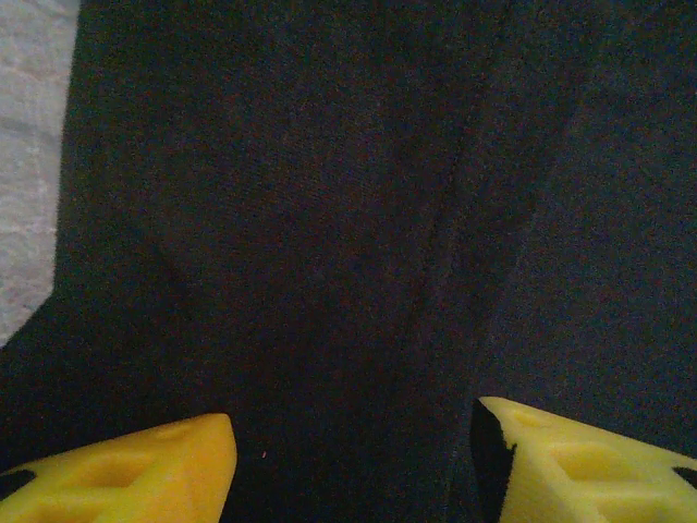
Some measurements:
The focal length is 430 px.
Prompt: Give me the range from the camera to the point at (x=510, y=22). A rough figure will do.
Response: About 0.10 m.

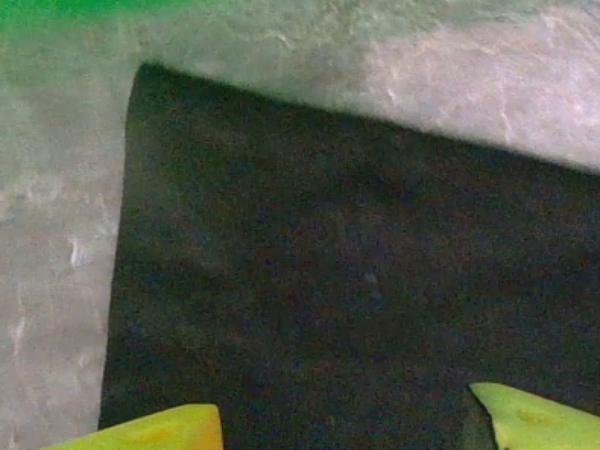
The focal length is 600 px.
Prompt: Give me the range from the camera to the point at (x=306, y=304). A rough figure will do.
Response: About 0.13 m.

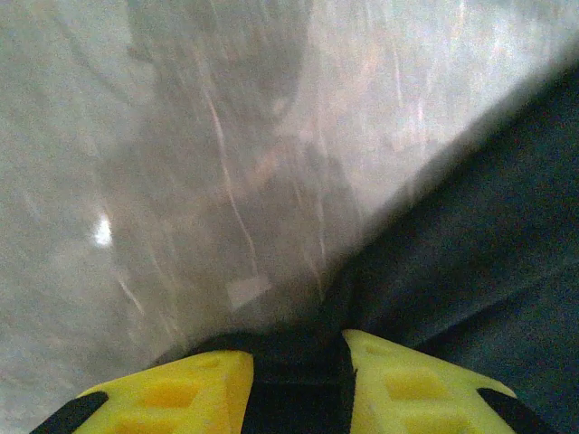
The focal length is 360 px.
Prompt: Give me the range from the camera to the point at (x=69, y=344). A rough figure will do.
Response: About 0.08 m.

